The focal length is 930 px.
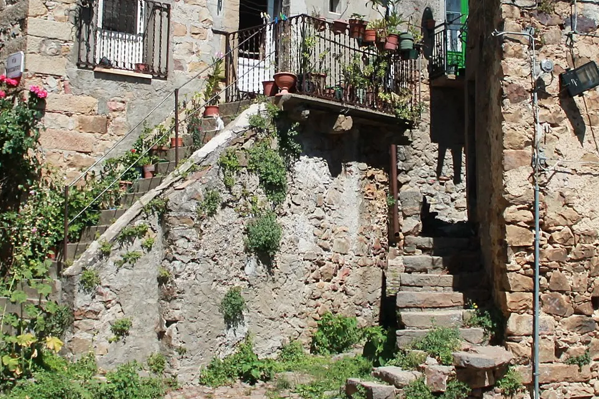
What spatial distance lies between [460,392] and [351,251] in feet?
15.3

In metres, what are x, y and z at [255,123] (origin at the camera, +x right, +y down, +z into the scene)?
(-0.63, -1.10, 13.35)

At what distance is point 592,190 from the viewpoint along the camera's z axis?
10.9 metres

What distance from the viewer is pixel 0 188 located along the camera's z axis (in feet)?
44.2

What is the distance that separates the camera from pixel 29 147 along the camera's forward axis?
43.3 ft

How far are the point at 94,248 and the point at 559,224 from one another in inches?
221

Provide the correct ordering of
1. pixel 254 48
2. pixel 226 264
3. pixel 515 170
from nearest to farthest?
pixel 515 170 → pixel 226 264 → pixel 254 48

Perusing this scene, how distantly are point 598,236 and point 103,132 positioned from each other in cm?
722

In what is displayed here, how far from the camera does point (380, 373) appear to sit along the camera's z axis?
10546 millimetres

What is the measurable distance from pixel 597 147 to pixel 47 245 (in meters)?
7.34

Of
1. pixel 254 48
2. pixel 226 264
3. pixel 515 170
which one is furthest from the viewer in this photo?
pixel 254 48

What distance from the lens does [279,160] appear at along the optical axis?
13.5 meters

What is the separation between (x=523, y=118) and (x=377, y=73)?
4733 millimetres

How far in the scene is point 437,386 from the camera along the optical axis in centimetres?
1010

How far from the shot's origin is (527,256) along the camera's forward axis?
1067 cm

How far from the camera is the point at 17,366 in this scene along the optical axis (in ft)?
33.2

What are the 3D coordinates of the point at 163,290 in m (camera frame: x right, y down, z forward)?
(-1.75, 1.16, 12.17)

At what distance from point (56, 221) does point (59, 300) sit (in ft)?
5.97

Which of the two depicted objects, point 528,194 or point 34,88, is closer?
point 528,194

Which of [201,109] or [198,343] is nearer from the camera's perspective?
[198,343]

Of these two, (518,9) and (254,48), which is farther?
(254,48)

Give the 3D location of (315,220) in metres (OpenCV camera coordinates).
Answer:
(0.24, 0.30, 14.14)

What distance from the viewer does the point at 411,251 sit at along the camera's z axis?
1221cm
